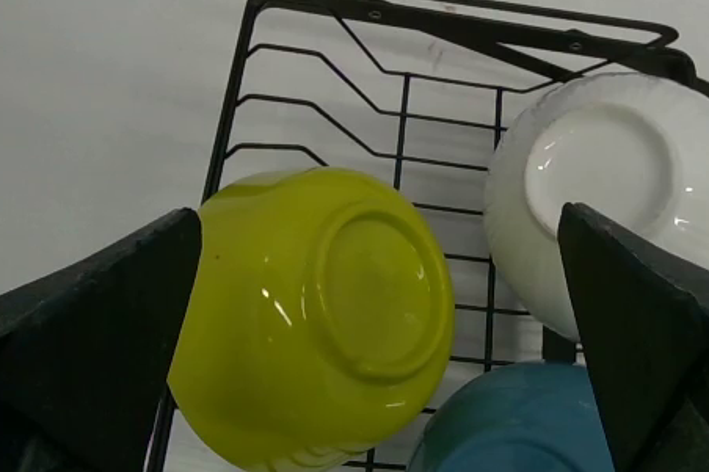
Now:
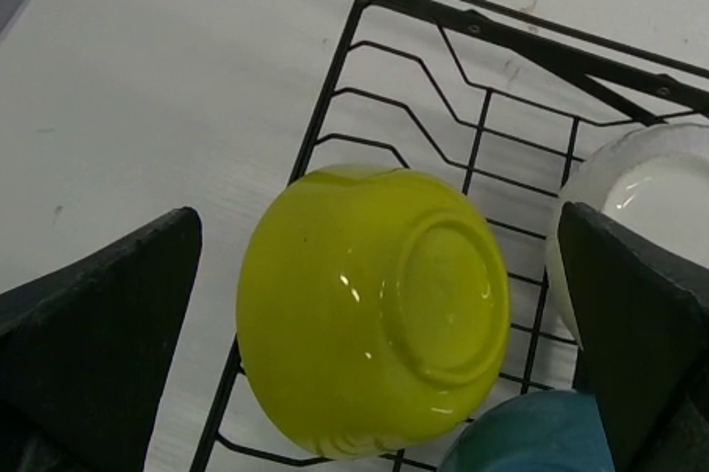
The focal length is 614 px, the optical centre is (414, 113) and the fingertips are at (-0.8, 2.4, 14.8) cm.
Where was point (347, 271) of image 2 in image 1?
[266, 282]
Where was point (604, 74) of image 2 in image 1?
[516, 39]
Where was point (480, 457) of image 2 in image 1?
[445, 444]
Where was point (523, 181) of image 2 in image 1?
[455, 160]
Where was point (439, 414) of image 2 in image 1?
[394, 409]
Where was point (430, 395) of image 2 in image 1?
[379, 393]
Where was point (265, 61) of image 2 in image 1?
[171, 84]
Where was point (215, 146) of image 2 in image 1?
[133, 180]
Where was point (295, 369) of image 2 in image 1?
[229, 394]
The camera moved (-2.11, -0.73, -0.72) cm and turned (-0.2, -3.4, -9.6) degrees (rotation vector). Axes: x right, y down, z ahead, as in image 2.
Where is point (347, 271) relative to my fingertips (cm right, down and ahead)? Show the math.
Same point in image 1: (266, 282)
Lens distortion: small
Corrected for the turn = (266, 282) rotated by (0.2, 3.4, 9.6) degrees = (279, 254)
Shift in x = 279 - 347 = -68 px
Pixels from centre = 279 - 414 = -135 px
Depth = (focal length · move right - pixels from centre · move ahead) / shift = (614 · (-2.11) - (-135) · (-0.72)) / (-68) = (-1295.54 - 97.2) / (-68) = -1392.74 / (-68) = 20.5 cm
Right of the camera = (x - centre x) · depth / focal length = (347 - 414) · 20.5 / 614 = -2.2 cm
Down from the camera = (y - centre y) · depth / focal length = (271 - 113) · 20.5 / 614 = 5.3 cm
Offset = (right, down, depth) - fingertips = (-2.2, 5.3, 20.5) - (-0.8, 2.4, 14.8) = (-1.4, 2.9, 5.7) cm
Between the fingers? no
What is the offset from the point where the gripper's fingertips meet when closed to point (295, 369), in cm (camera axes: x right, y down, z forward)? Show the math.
Same point in image 1: (229, 394)
Lens distortion: small
Corrected for the turn = (229, 394) rotated by (0.2, 3.4, 9.6) degrees = (225, 355)
Shift in x = 225 - 295 = -70 px
Pixels from centre = 225 - 414 = -189 px
Depth = (focal length · move right - pixels from centre · move ahead) / shift = (614 · (-2.11) - (-189) · (-0.72)) / (-70) = (-1295.54 - 136.08) / (-70) = -1431.62 / (-70) = 20.5 cm
Right of the camera = (x - centre x) · depth / focal length = (295 - 414) · 20.5 / 614 = -4.0 cm
Down from the camera = (y - centre y) · depth / focal length = (369 - 113) · 20.5 / 614 = 8.5 cm
Offset = (right, down, depth) - fingertips = (-4.0, 8.5, 20.5) - (-0.8, 2.4, 14.8) = (-3.2, 6.1, 5.7) cm
Between the fingers? no
